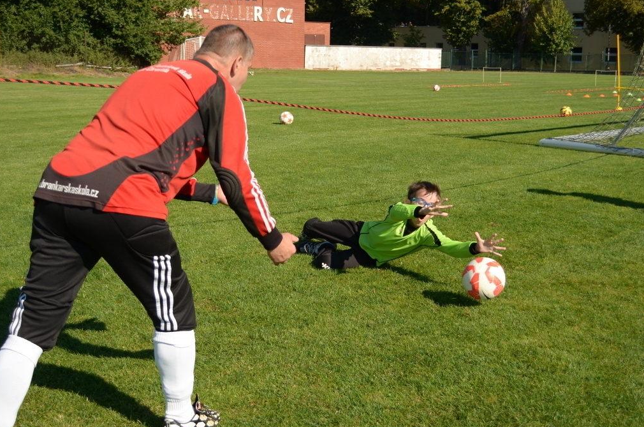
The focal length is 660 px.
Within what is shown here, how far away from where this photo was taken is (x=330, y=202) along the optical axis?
28.0ft

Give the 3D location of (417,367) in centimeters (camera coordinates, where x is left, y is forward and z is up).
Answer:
(-62, 424, -100)

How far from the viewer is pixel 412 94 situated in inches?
1107

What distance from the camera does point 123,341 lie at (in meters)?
4.64

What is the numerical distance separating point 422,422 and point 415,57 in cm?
5948

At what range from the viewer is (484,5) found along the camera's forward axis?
67.2 m

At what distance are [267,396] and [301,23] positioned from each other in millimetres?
55897

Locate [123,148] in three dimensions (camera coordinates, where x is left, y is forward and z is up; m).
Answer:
(0.90, 3.00, 0.30)

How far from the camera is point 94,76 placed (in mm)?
35420

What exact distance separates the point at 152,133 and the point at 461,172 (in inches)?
320

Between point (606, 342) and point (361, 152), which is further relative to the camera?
point (361, 152)

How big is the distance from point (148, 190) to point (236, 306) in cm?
239

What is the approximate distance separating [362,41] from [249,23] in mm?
22229

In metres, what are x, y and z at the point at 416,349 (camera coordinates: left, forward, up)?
(-0.65, 4.50, -0.93)

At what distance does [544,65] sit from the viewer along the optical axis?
204 feet

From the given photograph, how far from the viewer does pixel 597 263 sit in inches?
245

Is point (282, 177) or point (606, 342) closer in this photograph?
point (606, 342)

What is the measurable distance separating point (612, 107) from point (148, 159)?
2371 cm

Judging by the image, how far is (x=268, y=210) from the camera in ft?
11.0

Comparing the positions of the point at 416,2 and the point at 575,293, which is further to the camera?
the point at 416,2

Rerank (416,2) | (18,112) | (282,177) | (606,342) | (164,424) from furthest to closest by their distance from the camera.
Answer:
1. (416,2)
2. (18,112)
3. (282,177)
4. (606,342)
5. (164,424)

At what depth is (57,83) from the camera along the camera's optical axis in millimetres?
10525

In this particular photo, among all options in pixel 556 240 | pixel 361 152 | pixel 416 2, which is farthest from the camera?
pixel 416 2
